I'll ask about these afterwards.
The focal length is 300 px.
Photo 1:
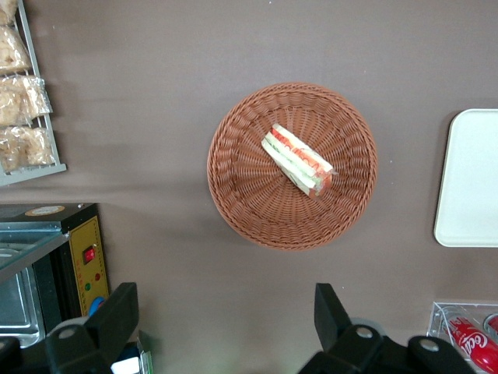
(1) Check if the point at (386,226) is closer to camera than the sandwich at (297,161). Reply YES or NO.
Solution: NO
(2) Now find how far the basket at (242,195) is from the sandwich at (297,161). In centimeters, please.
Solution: 14.7
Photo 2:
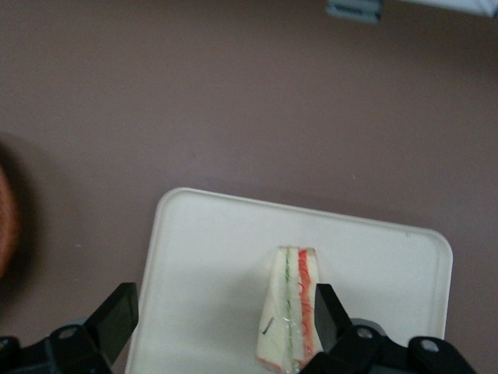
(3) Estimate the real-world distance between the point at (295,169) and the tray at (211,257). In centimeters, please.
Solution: 15.7
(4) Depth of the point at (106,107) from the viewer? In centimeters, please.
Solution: 40.3
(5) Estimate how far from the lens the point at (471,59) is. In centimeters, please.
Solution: 41.4
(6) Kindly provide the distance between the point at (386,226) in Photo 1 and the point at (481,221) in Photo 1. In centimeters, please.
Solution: 18.4
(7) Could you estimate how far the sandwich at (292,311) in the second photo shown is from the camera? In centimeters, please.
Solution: 35.2
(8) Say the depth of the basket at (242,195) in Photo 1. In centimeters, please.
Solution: 58.0
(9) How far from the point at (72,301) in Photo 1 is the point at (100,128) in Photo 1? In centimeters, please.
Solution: 31.5
